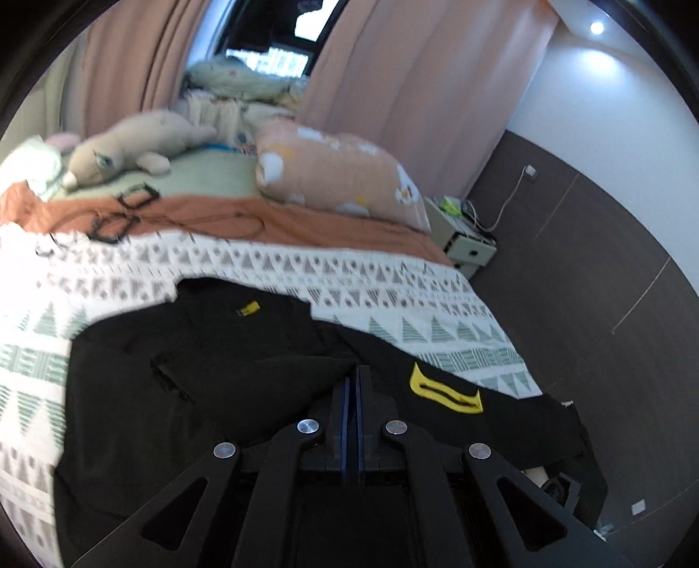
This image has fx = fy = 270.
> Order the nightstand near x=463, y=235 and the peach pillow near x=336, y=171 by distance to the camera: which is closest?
The peach pillow.
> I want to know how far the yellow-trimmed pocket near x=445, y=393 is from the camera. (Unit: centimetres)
Approximately 45.3 centimetres.
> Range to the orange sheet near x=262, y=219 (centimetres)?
Approximately 63.2 centimetres.
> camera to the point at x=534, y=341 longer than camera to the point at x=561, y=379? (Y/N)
Y.
